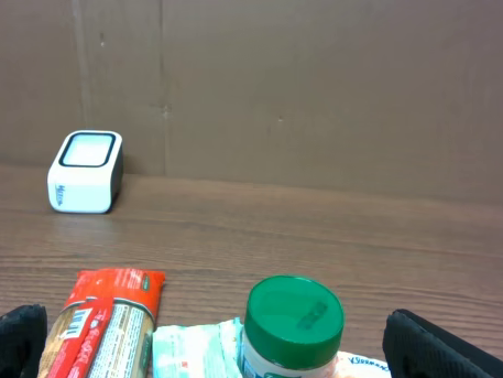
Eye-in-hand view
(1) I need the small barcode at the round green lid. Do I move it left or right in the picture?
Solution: right
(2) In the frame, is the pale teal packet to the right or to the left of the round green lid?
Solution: left
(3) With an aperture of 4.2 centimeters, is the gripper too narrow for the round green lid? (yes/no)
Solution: yes
